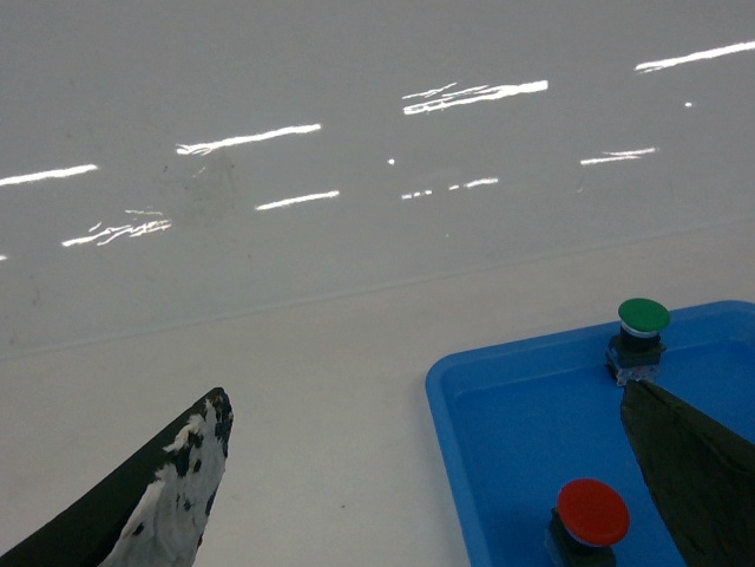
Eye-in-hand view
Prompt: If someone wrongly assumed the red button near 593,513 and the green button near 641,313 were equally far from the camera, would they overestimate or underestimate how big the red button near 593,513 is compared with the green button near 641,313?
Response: overestimate

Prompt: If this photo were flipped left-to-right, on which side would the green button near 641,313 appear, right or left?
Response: left

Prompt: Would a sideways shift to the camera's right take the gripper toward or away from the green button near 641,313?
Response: toward

